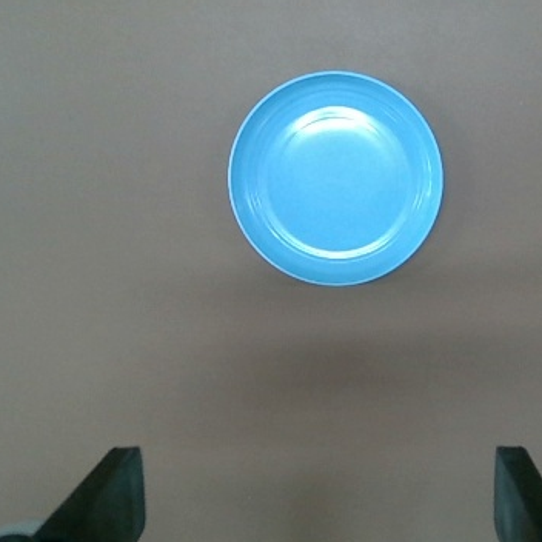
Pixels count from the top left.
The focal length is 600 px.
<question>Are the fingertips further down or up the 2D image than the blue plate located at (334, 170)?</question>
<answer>down</answer>
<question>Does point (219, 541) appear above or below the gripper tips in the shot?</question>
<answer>below</answer>
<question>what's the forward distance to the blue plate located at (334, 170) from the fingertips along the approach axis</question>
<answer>411 millimeters</answer>
